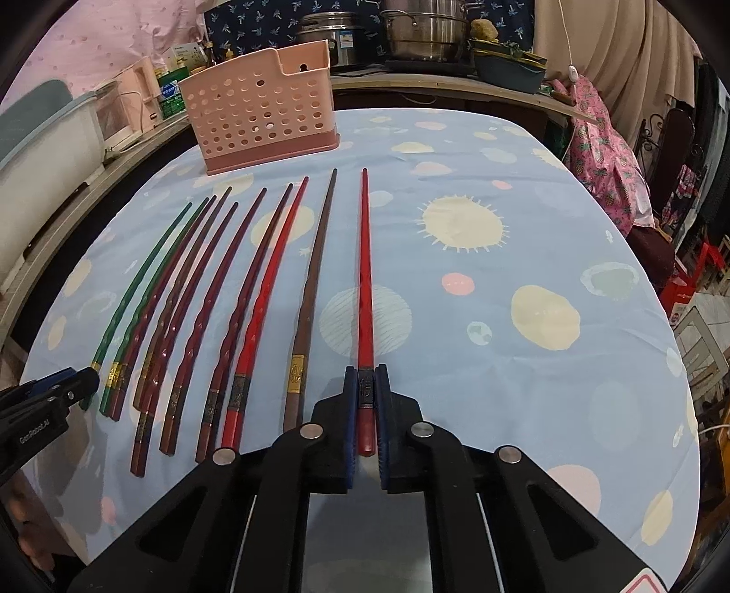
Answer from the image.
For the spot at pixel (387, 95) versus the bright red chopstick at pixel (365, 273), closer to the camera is the bright red chopstick at pixel (365, 273).
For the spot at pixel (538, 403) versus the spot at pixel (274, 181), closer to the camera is the spot at pixel (538, 403).
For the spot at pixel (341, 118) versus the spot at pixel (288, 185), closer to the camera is the spot at pixel (288, 185).
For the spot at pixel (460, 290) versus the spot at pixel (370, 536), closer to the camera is the spot at pixel (370, 536).
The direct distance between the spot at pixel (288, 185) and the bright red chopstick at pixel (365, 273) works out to 5.7 inches.
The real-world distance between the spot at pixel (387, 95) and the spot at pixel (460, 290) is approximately 28.3 inches.
